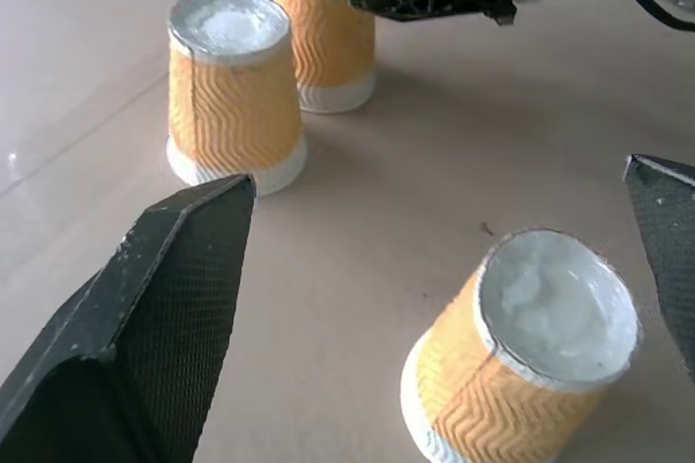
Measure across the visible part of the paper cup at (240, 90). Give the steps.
Real size ≈ 6.1 cm
Opposite edges: (171, 90), (296, 91)
Size in pixels = √((296 − 171)² + (91 − 90)²) = 125 px
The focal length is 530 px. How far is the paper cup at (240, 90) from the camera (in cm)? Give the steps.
Depth = focal length × real size / size in pixels = 530 × 6.1 / 125 = 25.9 cm
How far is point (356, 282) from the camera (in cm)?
25.6
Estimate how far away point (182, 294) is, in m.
0.070
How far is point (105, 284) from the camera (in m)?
0.064
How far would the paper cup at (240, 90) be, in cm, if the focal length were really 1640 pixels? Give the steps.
Depth = focal length × real size / size in pixels = 1640 × 6.1 / 125 = 80.0 cm
